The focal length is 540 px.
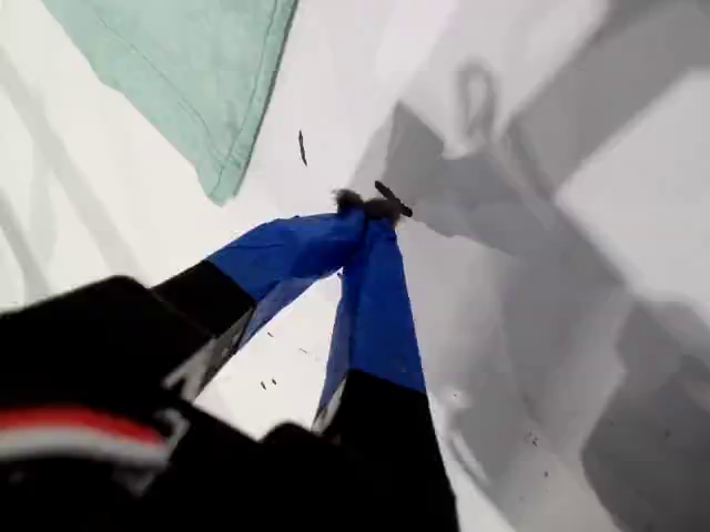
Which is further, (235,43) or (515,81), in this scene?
(235,43)

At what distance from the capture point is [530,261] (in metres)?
0.131

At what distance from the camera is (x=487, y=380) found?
0.507ft

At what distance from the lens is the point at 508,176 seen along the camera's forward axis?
0.409 feet

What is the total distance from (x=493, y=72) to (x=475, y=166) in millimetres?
21

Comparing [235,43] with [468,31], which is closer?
[468,31]

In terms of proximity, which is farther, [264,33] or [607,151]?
[264,33]

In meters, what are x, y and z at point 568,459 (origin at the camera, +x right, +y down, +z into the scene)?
(0.058, 0.052, 0.148)

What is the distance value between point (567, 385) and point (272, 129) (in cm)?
11.2

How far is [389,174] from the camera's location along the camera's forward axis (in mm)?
142

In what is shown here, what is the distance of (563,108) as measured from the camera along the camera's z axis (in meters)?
0.113

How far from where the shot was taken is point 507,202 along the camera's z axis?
127 mm

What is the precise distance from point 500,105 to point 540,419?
3.31 inches

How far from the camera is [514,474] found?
16.3 centimetres

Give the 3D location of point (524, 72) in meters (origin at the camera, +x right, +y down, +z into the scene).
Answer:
(0.036, -0.041, 0.114)

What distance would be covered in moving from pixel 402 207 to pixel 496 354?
0.048 m

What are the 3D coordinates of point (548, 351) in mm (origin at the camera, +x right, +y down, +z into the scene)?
(50, 22, 138)

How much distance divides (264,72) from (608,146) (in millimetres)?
98

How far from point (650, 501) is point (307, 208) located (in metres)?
0.122

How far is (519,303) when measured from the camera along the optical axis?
0.450 feet

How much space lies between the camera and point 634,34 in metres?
0.100
